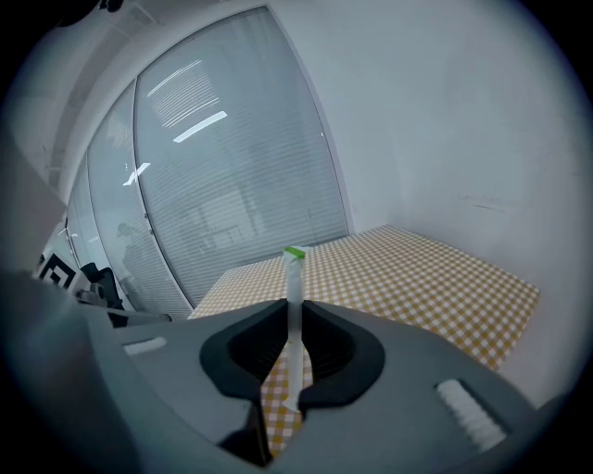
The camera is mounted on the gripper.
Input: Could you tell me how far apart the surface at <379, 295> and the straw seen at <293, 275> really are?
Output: 23.6 cm.
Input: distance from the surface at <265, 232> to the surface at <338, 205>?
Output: 34.5 cm.
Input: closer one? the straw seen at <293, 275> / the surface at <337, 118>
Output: The straw seen at <293, 275>.
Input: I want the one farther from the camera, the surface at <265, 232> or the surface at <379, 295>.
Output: The surface at <265, 232>.
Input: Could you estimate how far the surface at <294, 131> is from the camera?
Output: 50.3 cm.
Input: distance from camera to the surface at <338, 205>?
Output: 58.7 cm.
